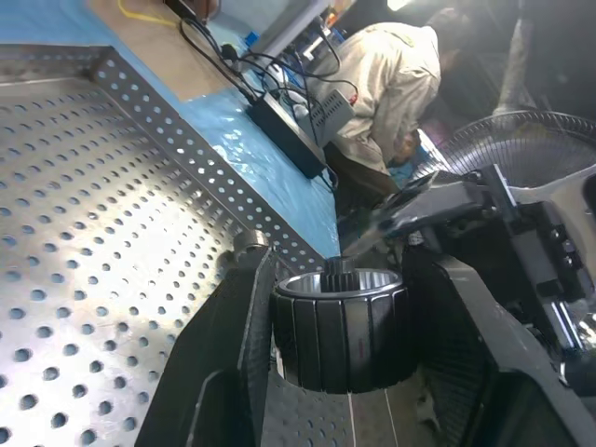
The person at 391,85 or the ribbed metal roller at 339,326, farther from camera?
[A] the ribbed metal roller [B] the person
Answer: B
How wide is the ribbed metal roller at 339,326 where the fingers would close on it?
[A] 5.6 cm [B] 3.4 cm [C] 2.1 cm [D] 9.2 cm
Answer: B
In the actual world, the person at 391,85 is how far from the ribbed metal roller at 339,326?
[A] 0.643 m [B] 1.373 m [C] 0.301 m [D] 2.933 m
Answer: B
